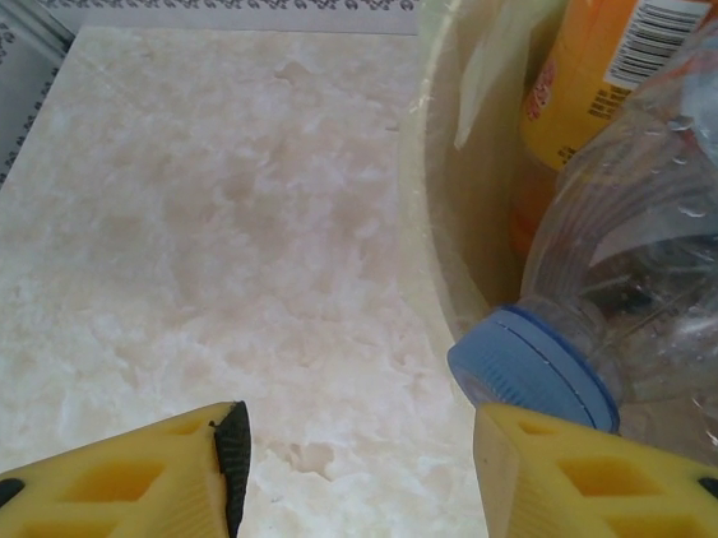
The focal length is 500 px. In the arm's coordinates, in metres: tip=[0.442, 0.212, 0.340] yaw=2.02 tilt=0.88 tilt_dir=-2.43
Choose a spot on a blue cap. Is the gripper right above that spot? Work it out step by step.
Blue cap: at (536, 366)
Where the gripper would land: (488, 437)
Gap right in the image ≈ 0.032 m
Gap up in the image ≈ 0.009 m
Image right, in the arm's axes = (cos(yaw), sin(yaw)) = (cos(2.02), sin(2.02)) = (-0.434, 0.901)
Image up, in the arm's axes = (-sin(yaw), cos(yaw)) = (-0.901, -0.434)
Move = gap right × image right + gap up × image up = 0.032 × (-0.434, 0.901) + 0.009 × (-0.901, -0.434) = (-0.022, 0.025) m
New position = tip + move = (0.442, 0.212) + (-0.022, 0.025) = (0.420, 0.237) m
Distance to move = √((-0.022)² + 0.025²) = 0.033 m
Lined up (within 0.02 m)? 0.033 ≥ 0.02, so no
